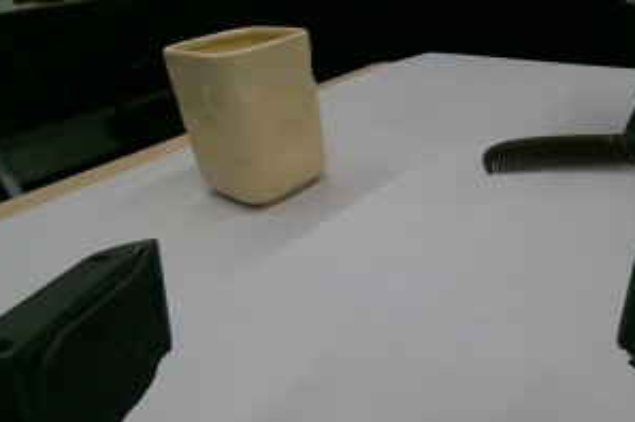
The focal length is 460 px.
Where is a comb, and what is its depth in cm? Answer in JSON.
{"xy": [559, 156], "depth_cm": 36.6}
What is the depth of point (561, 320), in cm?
22.7
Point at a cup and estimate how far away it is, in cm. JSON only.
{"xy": [250, 118], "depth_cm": 30.5}
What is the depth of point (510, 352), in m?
0.213
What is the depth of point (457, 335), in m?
0.225
